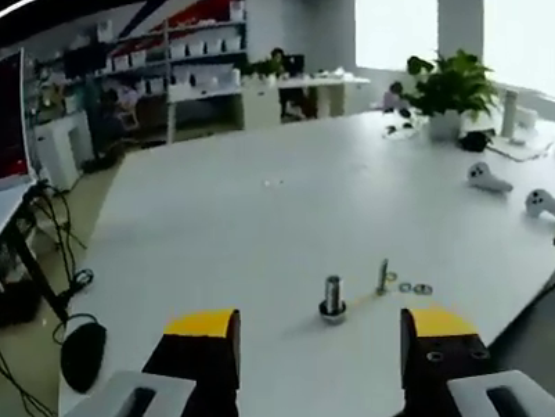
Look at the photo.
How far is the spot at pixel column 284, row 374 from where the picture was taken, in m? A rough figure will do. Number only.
0.30
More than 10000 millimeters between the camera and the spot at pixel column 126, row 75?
no
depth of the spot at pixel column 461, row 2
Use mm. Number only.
1916
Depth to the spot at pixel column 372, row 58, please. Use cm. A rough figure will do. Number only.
382
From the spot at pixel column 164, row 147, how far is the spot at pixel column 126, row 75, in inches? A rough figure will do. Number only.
208
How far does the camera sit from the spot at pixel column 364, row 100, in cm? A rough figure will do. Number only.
381
